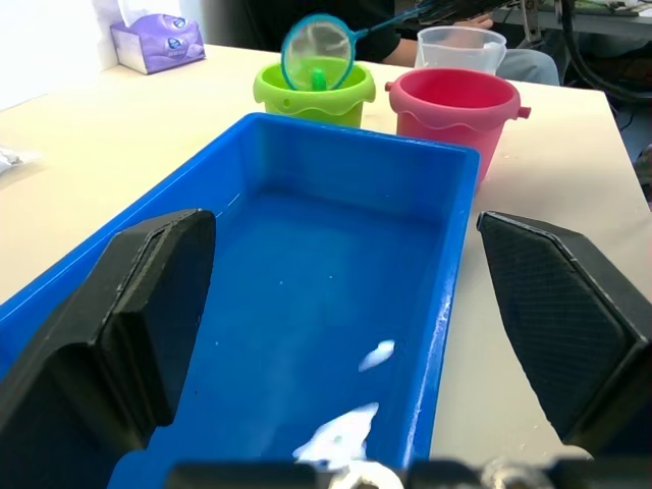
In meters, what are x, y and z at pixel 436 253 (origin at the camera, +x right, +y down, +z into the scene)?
(0.084, 0.007, 0.302)

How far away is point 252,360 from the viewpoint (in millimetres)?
234

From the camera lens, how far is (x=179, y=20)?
2.233 feet

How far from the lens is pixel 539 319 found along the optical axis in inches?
2.91

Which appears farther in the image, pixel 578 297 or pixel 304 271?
pixel 304 271

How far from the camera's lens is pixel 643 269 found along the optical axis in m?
0.30

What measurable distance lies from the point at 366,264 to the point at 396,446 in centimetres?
16.1

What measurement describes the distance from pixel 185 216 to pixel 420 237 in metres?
0.26

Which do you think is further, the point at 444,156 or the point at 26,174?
the point at 26,174

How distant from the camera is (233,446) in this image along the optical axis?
197 mm

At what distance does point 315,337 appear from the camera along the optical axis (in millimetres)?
244

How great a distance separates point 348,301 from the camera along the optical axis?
0.27 meters

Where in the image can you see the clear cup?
[460,46]

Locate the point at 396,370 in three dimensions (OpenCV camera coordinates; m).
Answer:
(0.040, 0.071, 0.224)

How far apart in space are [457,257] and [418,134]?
172mm

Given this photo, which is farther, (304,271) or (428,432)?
(304,271)

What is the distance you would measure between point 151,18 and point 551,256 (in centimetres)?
76.9

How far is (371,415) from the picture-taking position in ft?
0.67
